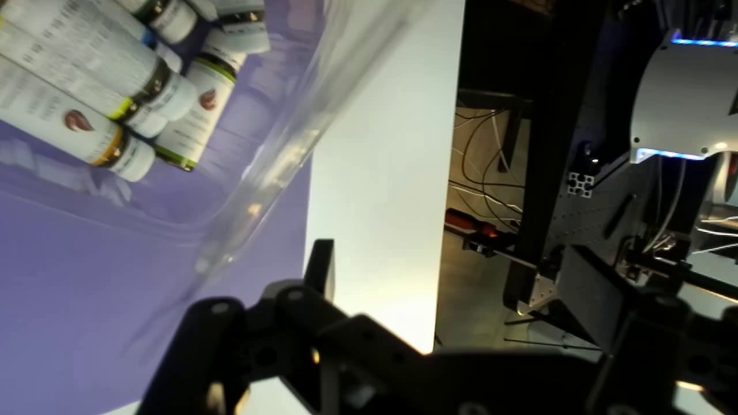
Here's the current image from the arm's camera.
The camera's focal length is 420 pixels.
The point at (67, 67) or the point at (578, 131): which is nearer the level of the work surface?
the point at (67, 67)

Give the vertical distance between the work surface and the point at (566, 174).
5.0 centimetres

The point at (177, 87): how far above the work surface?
2.6 centimetres

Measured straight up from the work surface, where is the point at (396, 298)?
0.0 centimetres

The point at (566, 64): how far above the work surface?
2.4 centimetres

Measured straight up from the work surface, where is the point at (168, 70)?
2.6 centimetres

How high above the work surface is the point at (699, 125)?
15.3 centimetres

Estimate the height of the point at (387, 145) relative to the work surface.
0.0 centimetres

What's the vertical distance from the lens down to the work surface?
25.7 centimetres

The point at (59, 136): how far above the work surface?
1.9 centimetres

